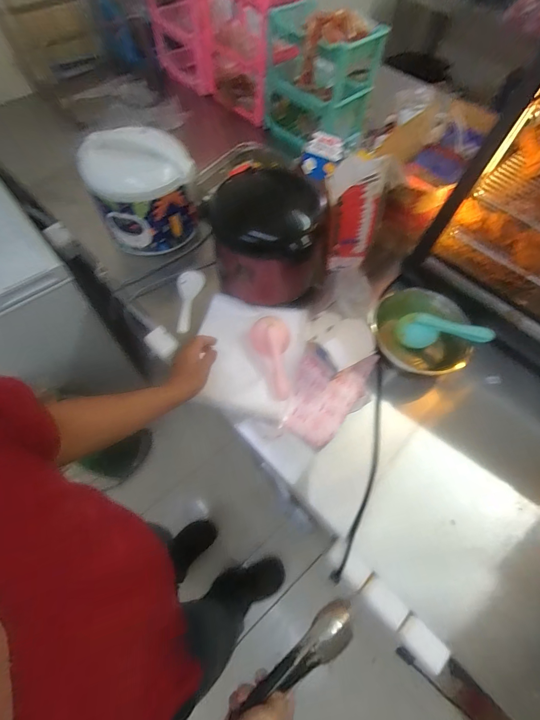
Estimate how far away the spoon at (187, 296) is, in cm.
87.1
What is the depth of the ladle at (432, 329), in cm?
79.7
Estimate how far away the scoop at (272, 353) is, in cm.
77.2
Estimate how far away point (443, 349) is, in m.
0.762
